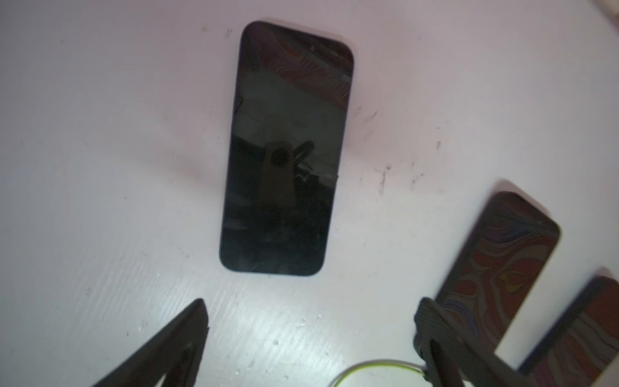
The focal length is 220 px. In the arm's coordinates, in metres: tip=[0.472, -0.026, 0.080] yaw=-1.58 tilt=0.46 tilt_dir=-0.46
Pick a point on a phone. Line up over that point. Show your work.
Phone: pixel (295, 66)
Where the gripper would land: (294, 263)
Gap right in the picture ≈ 0.001 m
Gap up in the picture ≈ 0.119 m
Picture right, in the arm's axes = (cos(yaw), sin(yaw)) = (cos(-1.58), sin(-1.58)) = (-0.009, -1.000)
Picture up, in the arm's axes = (-sin(yaw), cos(yaw)) = (1.000, -0.009)
Move = gap right × picture right + gap up × picture up = 0.001 × (-0.009, -1.000) + 0.119 × (1.000, -0.009) = (0.119, -0.002) m
Goal = tip + move = (0.472, -0.026) + (0.119, -0.002) = (0.591, -0.028) m
Distance to move = √(0.119² + (-0.002)²) = 0.119 m
Lined up to begin with (within 0.02 m)? 0.119 ≥ 0.02, so no
